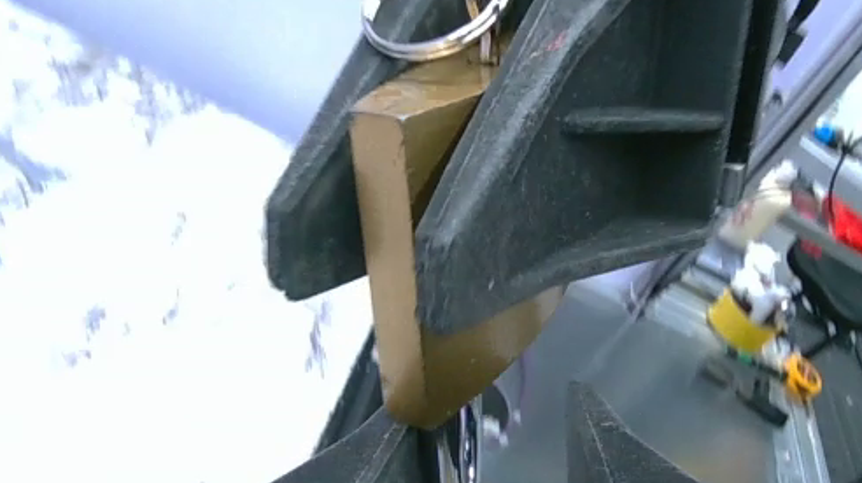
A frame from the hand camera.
Is the large brass padlock inside 2 inches of the manipulator's finger tips?
No.
